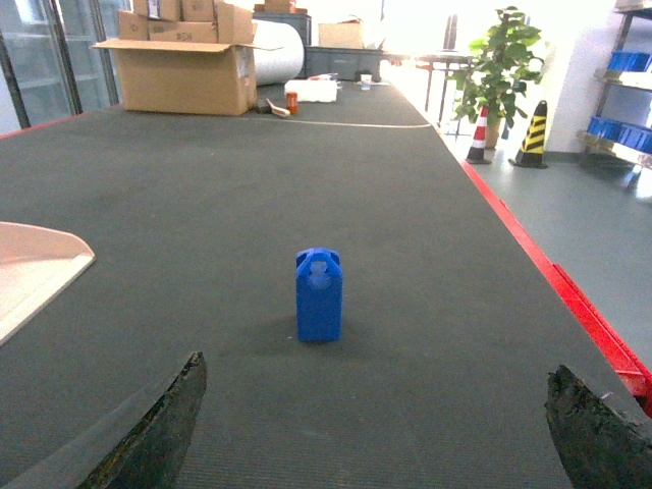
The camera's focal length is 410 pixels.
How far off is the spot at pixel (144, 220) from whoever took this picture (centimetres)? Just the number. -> 68.0
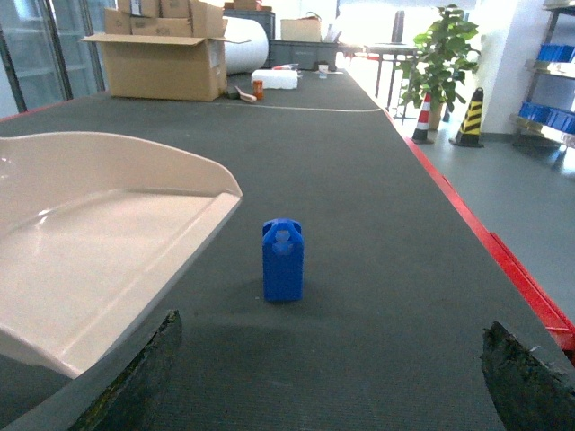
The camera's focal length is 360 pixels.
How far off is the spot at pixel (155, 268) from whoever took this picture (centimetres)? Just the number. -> 24.8
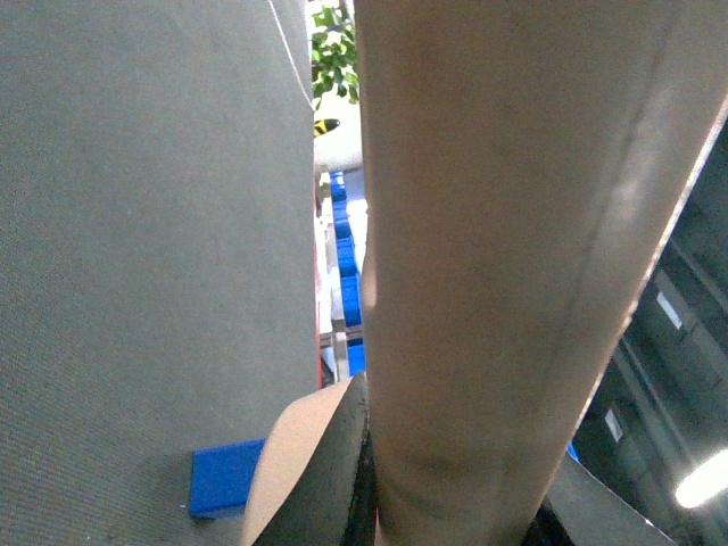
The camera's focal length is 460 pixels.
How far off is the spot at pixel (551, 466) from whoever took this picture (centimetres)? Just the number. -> 6.0
